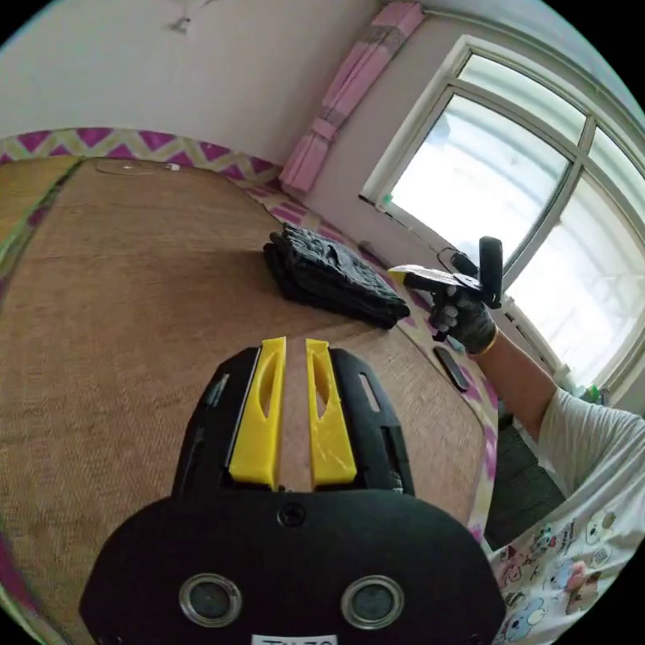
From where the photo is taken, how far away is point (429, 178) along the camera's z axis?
1296 mm

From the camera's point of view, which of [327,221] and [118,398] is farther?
[327,221]

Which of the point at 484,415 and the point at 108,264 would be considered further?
the point at 484,415

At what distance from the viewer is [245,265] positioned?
0.54 metres

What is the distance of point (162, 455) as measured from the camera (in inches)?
6.71

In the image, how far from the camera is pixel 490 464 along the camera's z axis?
1.492 feet

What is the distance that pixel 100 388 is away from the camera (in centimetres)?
17.2

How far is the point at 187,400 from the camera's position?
230 millimetres

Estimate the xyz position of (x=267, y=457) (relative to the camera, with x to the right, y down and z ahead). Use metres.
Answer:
(-0.016, 0.041, 0.062)

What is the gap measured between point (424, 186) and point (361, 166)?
0.45 metres

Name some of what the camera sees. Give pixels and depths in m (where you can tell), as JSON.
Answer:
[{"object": "black pants", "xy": [333, 274], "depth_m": 0.500}, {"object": "woven mat", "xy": [133, 299], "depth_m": 0.285}, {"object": "window", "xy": [525, 209]}]

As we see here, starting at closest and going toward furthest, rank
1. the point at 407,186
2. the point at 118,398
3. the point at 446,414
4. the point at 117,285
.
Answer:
the point at 118,398, the point at 117,285, the point at 446,414, the point at 407,186

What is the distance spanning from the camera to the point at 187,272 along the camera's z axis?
15.90 inches

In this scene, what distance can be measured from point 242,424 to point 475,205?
65.51 inches

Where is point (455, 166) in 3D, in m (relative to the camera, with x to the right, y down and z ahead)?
(0.882, -1.014, 1.172)

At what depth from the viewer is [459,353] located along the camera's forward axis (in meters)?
0.94

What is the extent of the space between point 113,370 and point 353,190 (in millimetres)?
1686

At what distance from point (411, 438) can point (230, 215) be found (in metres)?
0.90
